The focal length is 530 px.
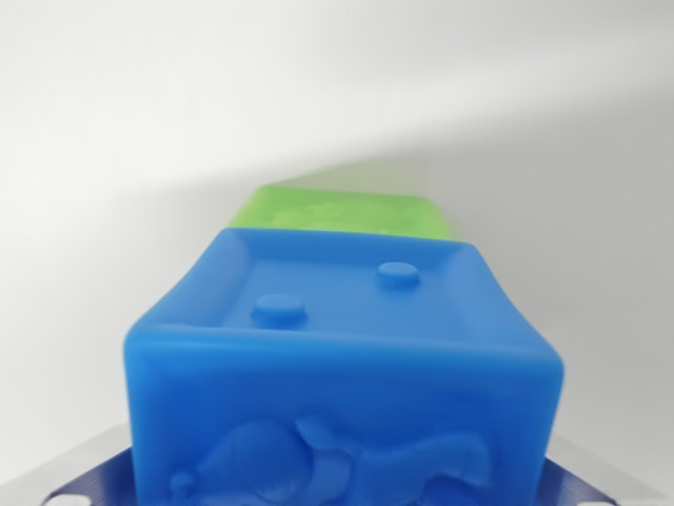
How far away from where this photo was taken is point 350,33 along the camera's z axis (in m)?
0.15

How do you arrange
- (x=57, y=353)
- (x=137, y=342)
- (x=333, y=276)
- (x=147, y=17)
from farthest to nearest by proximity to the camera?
(x=57, y=353), (x=147, y=17), (x=333, y=276), (x=137, y=342)

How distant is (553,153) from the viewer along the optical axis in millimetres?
160

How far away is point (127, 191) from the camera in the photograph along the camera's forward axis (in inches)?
6.39

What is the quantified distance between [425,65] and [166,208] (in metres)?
0.09

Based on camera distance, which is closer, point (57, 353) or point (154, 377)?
point (154, 377)

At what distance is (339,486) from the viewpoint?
0.245 ft

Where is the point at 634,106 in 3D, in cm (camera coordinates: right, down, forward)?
(8.4, -4.3, 15.6)

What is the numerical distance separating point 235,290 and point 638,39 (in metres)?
0.14

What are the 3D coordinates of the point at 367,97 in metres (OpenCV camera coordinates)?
(0.006, -0.045, 0.155)

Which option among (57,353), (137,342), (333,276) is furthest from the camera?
(57,353)

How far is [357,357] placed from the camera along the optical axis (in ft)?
0.23

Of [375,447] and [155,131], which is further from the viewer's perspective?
[155,131]

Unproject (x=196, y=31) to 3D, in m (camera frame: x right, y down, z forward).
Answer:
(-0.041, -0.062, 0.149)

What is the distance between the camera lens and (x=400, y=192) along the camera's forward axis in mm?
163

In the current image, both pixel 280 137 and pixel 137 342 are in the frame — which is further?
pixel 280 137

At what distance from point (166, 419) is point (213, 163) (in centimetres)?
10.2

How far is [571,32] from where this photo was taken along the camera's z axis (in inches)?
5.91

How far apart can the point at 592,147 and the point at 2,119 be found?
0.568 feet

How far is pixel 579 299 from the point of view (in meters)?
0.17

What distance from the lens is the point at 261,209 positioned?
13.8cm

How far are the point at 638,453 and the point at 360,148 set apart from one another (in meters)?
0.15

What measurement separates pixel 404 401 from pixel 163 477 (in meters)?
0.04
